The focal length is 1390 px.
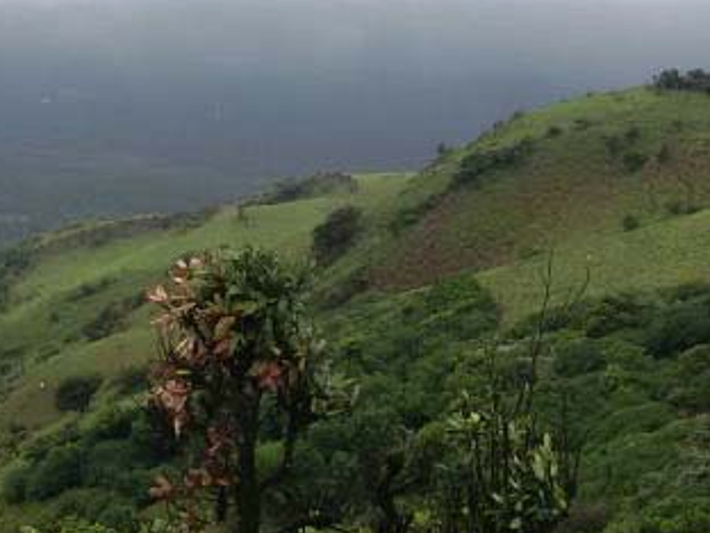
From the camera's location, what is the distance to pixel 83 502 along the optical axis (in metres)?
45.1

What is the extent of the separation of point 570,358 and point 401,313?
14.4 m

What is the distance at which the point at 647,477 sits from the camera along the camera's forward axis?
3035 cm

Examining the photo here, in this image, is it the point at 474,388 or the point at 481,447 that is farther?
the point at 474,388

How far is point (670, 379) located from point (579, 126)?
139ft

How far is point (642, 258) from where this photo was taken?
50.0 m

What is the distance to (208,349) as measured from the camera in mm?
15680

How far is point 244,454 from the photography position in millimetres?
15907

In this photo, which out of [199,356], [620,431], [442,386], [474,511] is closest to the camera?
[199,356]

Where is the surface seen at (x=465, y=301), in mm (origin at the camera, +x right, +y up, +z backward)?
(4116, -1303, -51875)

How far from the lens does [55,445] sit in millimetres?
51958

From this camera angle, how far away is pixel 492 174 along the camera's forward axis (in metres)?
75.5

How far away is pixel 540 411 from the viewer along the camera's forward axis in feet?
123

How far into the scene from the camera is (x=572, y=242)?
60.5 m

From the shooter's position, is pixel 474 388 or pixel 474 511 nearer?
pixel 474 511

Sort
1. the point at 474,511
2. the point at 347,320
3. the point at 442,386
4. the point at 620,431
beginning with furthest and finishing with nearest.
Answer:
the point at 347,320, the point at 442,386, the point at 620,431, the point at 474,511

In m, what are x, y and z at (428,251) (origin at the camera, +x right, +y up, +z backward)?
(3.66, 0.75, -68.71)

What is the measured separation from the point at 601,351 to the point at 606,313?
3729 millimetres

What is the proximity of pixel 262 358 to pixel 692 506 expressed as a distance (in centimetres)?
1446

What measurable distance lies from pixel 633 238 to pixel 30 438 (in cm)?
2736

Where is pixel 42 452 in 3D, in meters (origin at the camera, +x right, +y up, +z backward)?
(-11.83, -7.00, -52.62)

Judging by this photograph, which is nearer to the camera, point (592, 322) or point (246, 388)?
point (246, 388)

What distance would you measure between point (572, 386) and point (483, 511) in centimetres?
2079
